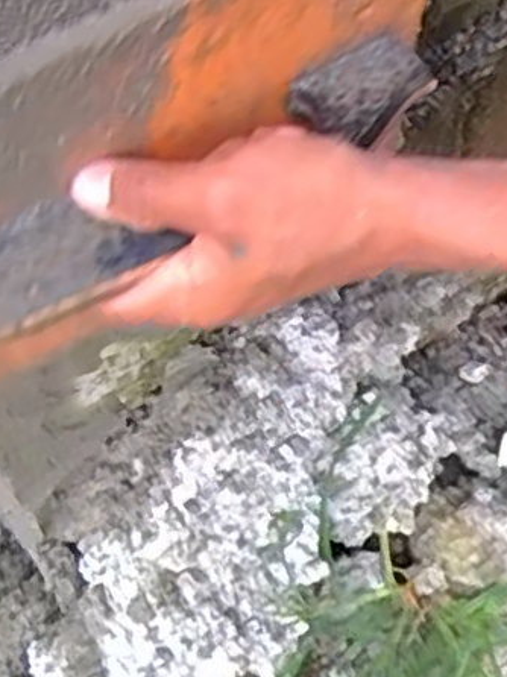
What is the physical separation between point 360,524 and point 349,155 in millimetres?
290

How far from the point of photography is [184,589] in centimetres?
49.3

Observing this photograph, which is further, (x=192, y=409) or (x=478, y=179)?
(x=192, y=409)

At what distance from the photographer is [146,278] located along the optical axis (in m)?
0.330

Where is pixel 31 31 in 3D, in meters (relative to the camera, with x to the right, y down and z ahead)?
(-0.074, -0.103, 0.290)

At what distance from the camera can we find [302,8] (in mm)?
361

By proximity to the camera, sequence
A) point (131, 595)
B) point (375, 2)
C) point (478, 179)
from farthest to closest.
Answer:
point (131, 595) > point (375, 2) > point (478, 179)

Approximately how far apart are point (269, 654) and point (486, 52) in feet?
1.160

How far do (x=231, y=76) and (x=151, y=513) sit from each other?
0.242m

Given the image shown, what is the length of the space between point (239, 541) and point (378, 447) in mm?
100

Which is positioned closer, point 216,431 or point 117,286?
point 117,286

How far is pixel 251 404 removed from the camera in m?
0.496

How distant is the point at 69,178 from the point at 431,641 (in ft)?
1.250

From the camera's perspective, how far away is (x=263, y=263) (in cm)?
31.2

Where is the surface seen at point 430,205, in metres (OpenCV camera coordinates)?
(0.058, -0.044, 0.301)

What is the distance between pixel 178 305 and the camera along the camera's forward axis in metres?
0.333

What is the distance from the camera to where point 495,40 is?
520 mm

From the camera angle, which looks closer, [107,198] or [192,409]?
[107,198]

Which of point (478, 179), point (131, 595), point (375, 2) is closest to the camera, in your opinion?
point (478, 179)

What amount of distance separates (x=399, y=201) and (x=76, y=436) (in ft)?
0.822

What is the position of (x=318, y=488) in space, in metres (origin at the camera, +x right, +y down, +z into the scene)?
(0.034, 0.080, 0.523)

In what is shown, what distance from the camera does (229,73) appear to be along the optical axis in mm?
357

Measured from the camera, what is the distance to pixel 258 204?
0.304m
